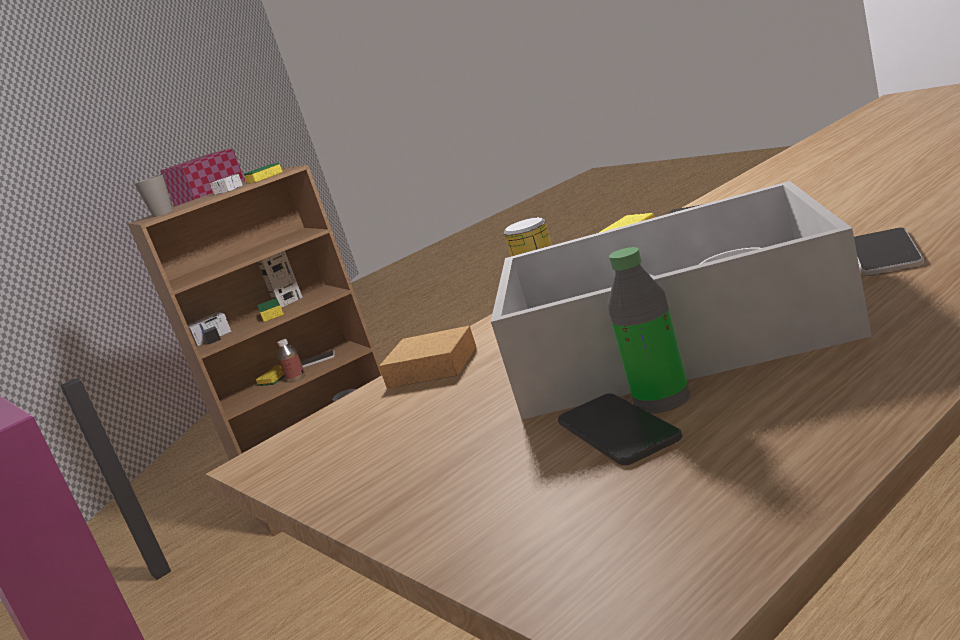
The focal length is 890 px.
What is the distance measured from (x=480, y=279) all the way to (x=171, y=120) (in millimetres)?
1875

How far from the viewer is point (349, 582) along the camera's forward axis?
2491 millimetres

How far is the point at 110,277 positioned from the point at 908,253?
11.585 feet

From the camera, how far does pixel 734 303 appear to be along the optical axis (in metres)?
0.93

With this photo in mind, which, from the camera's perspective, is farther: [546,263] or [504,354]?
[546,263]

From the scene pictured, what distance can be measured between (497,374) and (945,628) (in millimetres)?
1154

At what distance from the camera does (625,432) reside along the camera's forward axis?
2.854ft

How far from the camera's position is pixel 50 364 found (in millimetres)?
3468

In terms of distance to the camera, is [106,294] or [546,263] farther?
[106,294]

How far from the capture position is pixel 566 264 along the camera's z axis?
1.19 m

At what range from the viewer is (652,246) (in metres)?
1.17

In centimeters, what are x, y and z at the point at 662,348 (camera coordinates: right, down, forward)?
(18.2, 2.8, 88.5)

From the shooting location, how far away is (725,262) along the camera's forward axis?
0.91m

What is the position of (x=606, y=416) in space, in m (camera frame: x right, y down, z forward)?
(0.131, 0.100, 0.915)

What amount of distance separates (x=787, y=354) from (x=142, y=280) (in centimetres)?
367.4

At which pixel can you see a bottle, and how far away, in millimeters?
[645,336], 879 millimeters

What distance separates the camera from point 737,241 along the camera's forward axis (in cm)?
115.4

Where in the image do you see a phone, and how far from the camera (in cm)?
(619, 429), 88.0 cm

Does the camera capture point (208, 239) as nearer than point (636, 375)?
No
